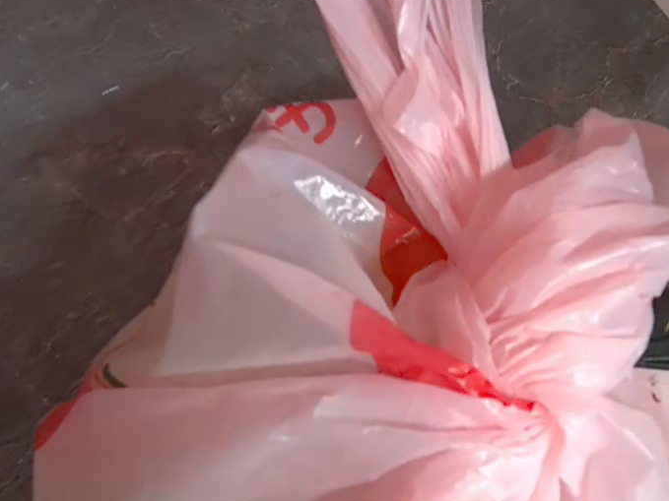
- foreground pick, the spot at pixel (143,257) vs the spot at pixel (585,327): the spot at pixel (585,327)
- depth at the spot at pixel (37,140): 9.9 inches
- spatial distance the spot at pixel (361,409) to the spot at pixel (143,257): 6.4 inches
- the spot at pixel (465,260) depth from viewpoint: 4.6 inches
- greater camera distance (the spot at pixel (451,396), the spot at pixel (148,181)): the spot at pixel (148,181)
